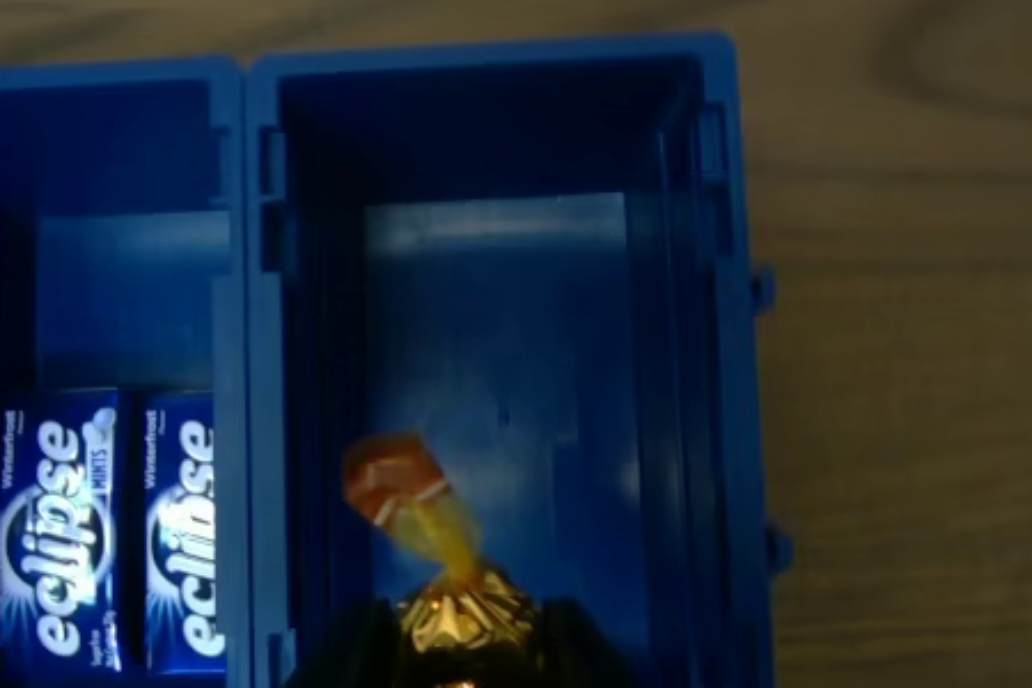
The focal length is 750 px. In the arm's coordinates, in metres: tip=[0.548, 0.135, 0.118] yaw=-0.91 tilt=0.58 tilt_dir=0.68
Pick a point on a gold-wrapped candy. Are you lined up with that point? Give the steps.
Gold-wrapped candy: at (462, 636)
Where the gripper would land: (482, 599)
Error right in the picture ≈ -0.001 m
Error up in the picture ≈ 0.000 m
Picture right, in the arm's axes = (cos(yaw), sin(yaw)) = (cos(-0.91), sin(-0.91)) = (0.614, -0.790)
Picture up, in the arm's axes = (-sin(yaw), cos(yaw)) = (0.790, 0.614)
Move = error right * picture right + error up * picture up = -0.001 * (0.614, -0.790) + 0.000 * (0.790, 0.614) = (-0.001, 0.001) m
Goal = tip + move = (0.548, 0.135) + (-0.001, 0.001) = (0.547, 0.136) m
Distance to move = sqrt((-0.001)^2 + 0.001^2) = 0.001 m
Lined up (within 0.02 m)? 0.001 < 0.02, so yes
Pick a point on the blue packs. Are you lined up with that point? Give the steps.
Blue packs: at (115, 533)
Where the gripper would land: (482, 599)
Error right in the picture ≈ -0.096 m
Error up in the picture ≈ -0.006 m, ignoring height (the point only appears above the landing spot because of the viewpoint)
Picture right, in the arm's axes = (cos(yaw), sin(yaw)) = (cos(-0.91), sin(-0.91)) = (0.614, -0.790)
Picture up, in the arm's axes = (-sin(yaw), cos(yaw)) = (0.790, 0.614)
Move = error right * picture right + error up * picture up = -0.096 * (0.614, -0.790) + (-0.006) * (0.790, 0.614) = (-0.064, 0.072) m
Goal = tip + move = (0.548, 0.135) + (-0.064, 0.072) = (0.484, 0.207) m
Distance to move = sqrt((-0.064)^2 + 0.072^2) = 0.096 m
Lined up (within 0.02 m)? 0.096 >= 0.02, so no
